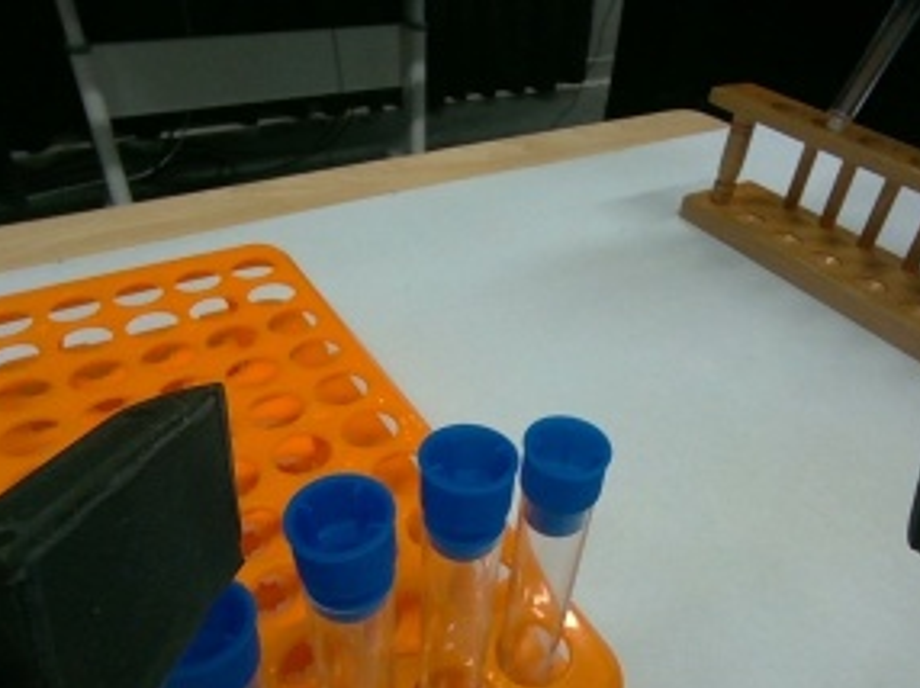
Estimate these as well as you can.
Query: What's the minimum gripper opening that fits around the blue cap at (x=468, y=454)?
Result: It measures about 1.4 cm.
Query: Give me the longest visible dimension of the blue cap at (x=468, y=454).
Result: It measures roughly 2.2 cm.
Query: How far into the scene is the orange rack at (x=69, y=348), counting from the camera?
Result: Estimated at 24.3 cm.
